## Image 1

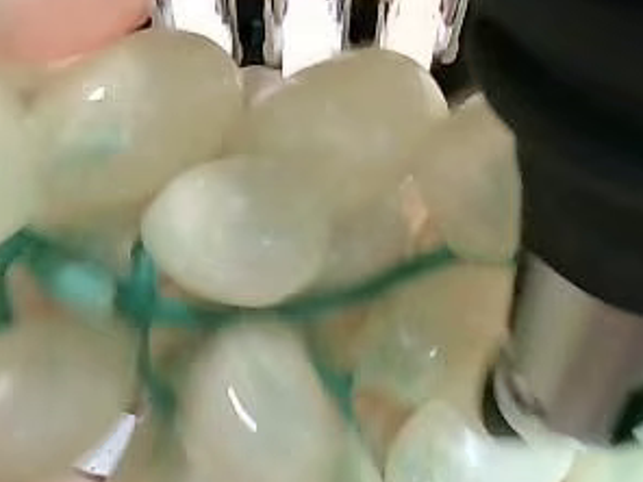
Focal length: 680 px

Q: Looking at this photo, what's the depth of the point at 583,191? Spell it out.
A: fifty-nine millimetres
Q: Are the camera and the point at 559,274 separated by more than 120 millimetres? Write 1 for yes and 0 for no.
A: 0
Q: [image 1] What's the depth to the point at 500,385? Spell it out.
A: ninety-one millimetres
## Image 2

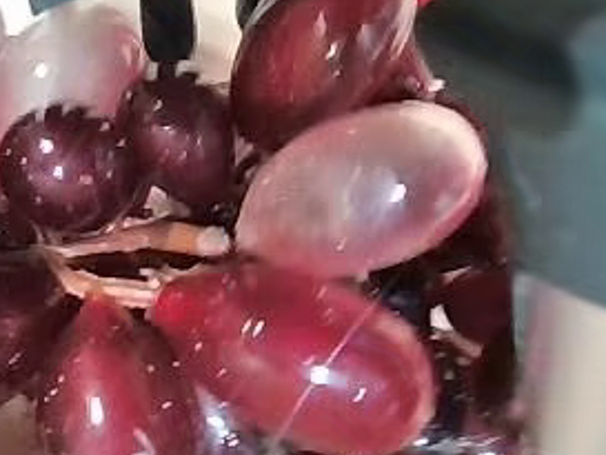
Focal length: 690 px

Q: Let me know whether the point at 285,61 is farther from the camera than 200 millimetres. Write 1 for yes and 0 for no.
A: 0
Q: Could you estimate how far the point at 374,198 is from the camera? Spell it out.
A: eighty-two millimetres
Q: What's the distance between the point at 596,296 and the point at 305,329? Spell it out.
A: thirty-four millimetres
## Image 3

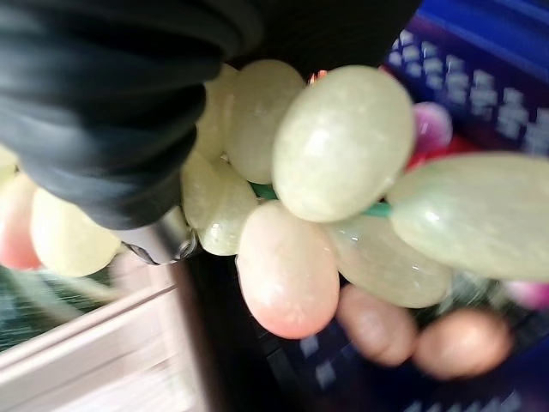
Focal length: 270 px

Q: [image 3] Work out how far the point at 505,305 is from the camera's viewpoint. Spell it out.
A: three hundred five millimetres
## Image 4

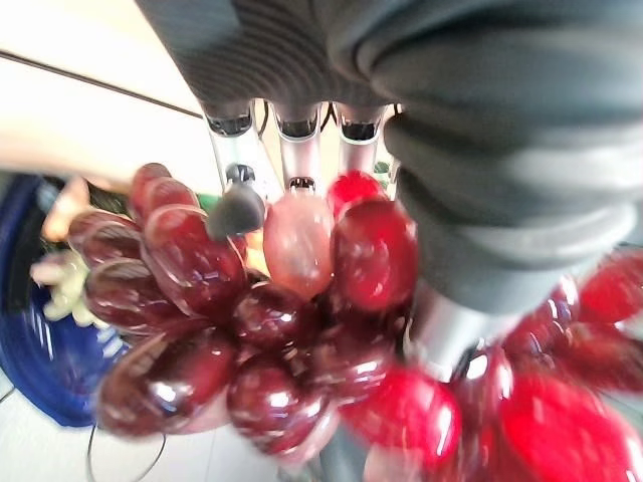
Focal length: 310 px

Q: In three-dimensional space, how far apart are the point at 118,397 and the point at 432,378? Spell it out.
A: eighty-eight millimetres
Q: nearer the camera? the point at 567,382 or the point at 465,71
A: the point at 465,71
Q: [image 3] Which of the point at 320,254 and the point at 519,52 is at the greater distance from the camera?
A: the point at 519,52
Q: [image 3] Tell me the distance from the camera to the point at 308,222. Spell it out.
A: eighty-five millimetres
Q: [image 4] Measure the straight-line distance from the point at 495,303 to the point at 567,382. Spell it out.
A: sixty-six millimetres
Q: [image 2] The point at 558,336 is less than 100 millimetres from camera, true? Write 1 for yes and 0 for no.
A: 1
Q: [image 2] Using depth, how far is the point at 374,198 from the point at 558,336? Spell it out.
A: twenty-four millimetres
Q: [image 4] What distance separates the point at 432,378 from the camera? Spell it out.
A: ninety-six millimetres
